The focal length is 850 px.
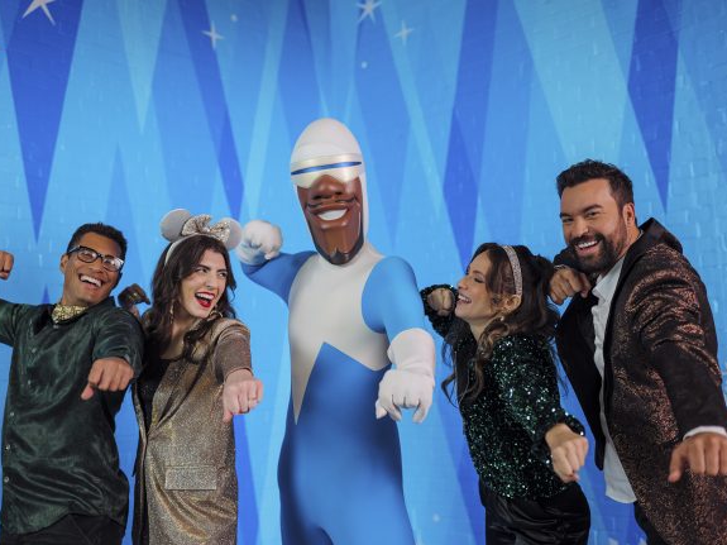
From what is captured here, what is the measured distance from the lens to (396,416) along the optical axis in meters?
2.00

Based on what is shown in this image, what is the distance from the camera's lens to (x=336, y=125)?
2.57 meters

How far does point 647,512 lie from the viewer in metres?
2.11

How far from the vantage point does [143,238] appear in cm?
350

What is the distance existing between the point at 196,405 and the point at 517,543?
0.96 m

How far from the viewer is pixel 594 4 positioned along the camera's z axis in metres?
3.38

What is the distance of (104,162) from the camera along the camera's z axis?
3.40 meters

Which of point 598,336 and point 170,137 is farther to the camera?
point 170,137

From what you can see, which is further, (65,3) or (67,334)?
(65,3)

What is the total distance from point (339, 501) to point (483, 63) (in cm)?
215

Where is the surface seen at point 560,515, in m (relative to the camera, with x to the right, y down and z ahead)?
(0.54, 0.66, 2.33)

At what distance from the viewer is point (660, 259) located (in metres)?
2.08

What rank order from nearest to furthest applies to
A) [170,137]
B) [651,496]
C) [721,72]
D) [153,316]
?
[651,496] < [153,316] < [721,72] < [170,137]

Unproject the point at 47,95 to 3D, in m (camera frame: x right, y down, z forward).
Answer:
(-1.21, -0.68, 3.25)

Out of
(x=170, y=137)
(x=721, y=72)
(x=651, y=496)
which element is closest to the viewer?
(x=651, y=496)

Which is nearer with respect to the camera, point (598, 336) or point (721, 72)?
point (598, 336)

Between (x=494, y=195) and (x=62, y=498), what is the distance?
2.14 meters

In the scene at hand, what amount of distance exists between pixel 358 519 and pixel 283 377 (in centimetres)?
173

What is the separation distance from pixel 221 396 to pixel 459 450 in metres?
1.67

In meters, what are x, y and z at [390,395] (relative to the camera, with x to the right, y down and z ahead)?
(0.06, 0.29, 1.98)

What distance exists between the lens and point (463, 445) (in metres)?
3.70

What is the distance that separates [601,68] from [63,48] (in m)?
2.10

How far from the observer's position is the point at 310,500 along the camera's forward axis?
2.35 metres
